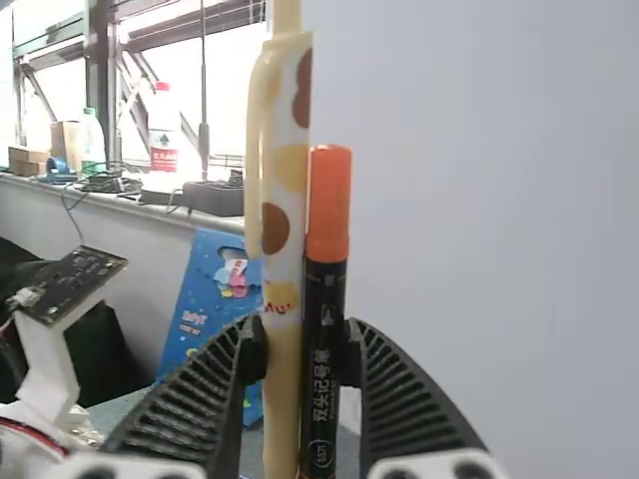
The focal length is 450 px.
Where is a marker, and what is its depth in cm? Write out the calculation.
Pixel: (324, 300)
Edges: (304, 311), (343, 312)
Span in the image = sqrt((343 - 304)^2 + (312 - 311)^2) = 39 px
Actual span: about 1.1 cm
Distance from the camera = focal length * actual span / span in the image = 450 * 1.1 / 39 = 12.7 cm
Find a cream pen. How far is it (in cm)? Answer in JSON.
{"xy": [281, 240], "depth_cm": 11.4}
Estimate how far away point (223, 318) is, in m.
0.699
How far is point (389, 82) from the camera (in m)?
0.585
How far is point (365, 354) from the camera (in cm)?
11.0
